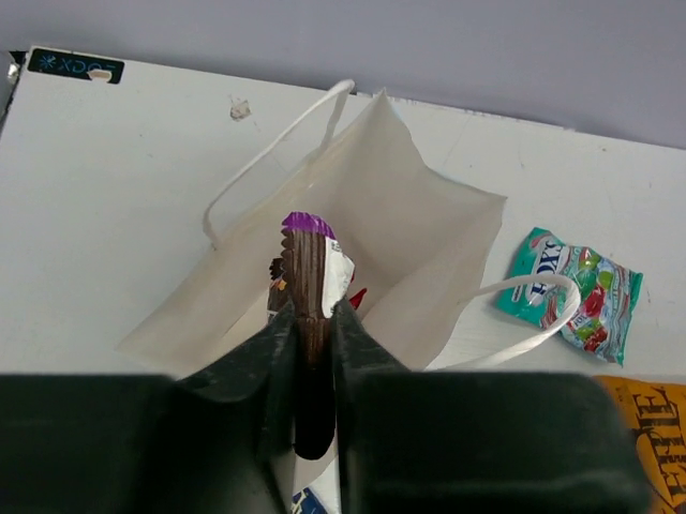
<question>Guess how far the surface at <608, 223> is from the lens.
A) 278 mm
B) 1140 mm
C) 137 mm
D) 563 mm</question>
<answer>D</answer>
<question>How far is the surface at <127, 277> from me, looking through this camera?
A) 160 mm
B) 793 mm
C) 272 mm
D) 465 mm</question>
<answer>D</answer>
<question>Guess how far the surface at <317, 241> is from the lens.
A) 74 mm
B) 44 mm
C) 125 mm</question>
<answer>C</answer>
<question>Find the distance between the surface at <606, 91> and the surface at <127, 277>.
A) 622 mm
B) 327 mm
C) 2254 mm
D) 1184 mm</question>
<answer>A</answer>
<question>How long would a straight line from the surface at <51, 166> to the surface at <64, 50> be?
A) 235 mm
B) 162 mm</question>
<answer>B</answer>
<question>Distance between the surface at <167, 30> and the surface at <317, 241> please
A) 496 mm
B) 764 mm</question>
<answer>A</answer>
